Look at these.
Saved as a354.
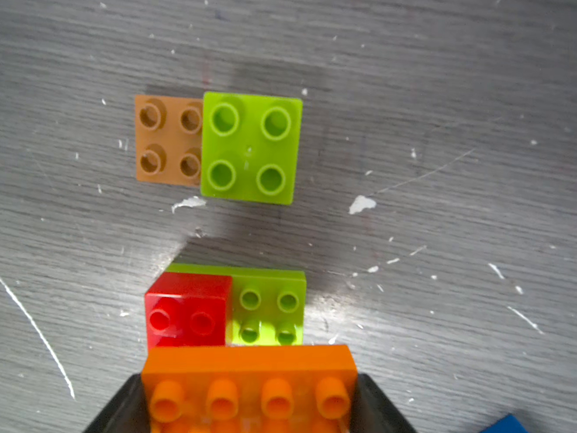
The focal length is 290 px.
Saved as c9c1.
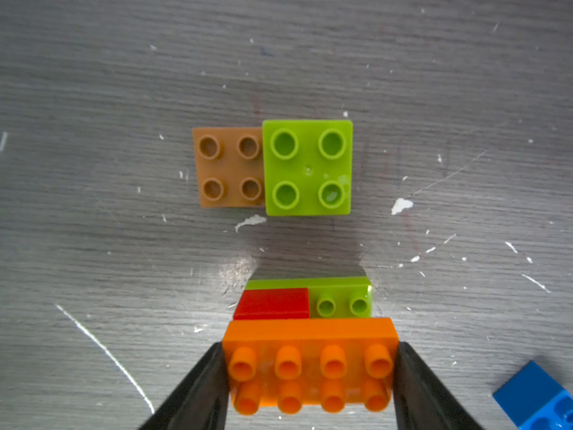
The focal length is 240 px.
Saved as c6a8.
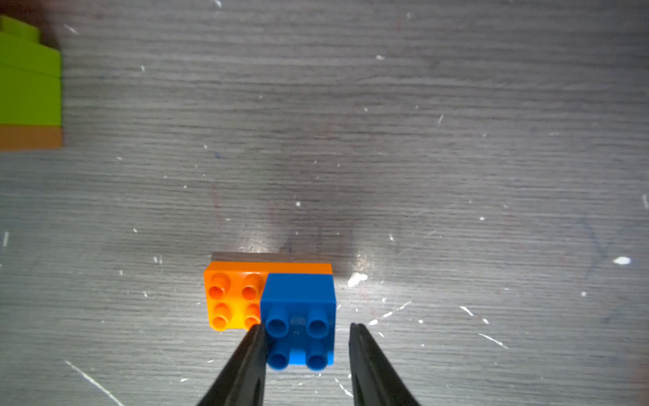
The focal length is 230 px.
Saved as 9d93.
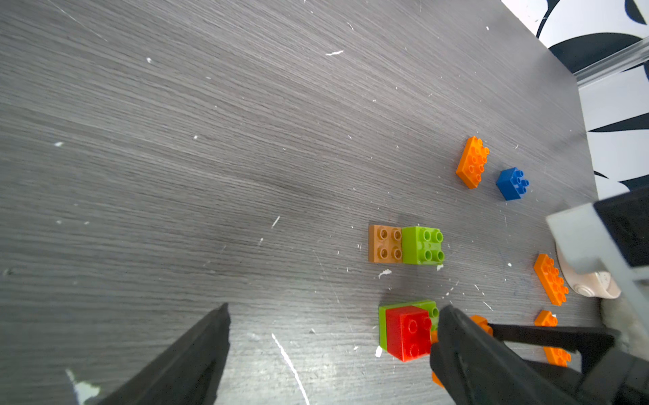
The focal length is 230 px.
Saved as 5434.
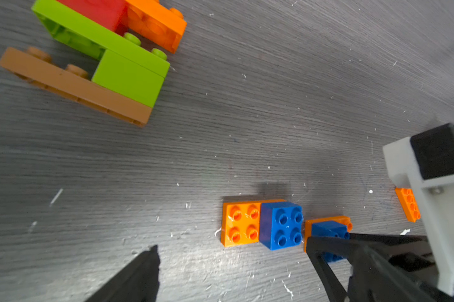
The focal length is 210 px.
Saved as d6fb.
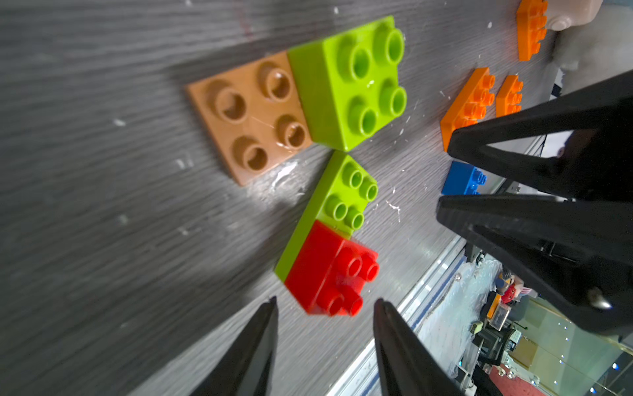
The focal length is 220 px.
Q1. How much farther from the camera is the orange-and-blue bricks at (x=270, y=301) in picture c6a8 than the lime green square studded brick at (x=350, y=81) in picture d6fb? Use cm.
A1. 2.2

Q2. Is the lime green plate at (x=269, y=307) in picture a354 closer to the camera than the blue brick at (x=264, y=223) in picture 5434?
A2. yes

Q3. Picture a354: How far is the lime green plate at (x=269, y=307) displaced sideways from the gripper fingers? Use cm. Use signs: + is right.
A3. 0.3

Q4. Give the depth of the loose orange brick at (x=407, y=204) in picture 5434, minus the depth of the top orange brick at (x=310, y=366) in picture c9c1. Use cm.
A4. 23.1

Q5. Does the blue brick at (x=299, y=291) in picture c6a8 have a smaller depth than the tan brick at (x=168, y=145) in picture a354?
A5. yes

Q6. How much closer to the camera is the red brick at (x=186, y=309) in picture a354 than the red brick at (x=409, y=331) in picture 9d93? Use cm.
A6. 6.9

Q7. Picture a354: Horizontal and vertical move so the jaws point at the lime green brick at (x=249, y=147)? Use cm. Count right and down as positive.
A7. (-0.4, -6.5)

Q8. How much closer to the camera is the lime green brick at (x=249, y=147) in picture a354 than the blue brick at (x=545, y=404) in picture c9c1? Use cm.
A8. 3.2

